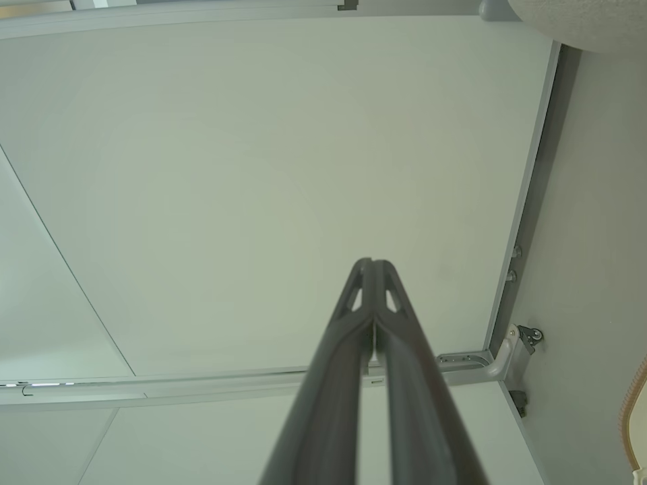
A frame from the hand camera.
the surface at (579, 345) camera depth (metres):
0.684
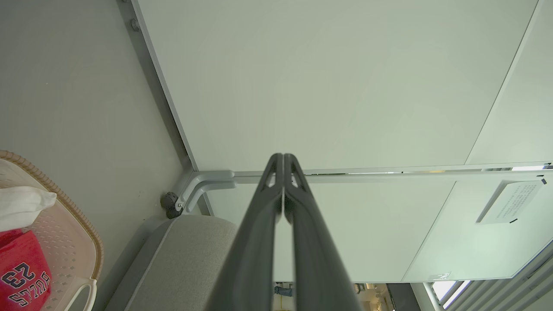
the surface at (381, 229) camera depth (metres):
1.123
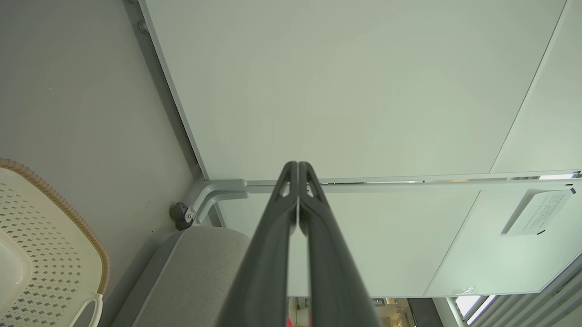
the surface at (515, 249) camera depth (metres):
1.129
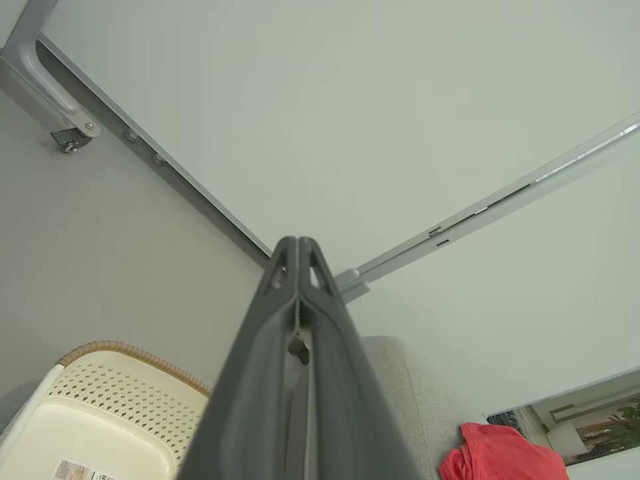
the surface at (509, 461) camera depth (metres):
0.540
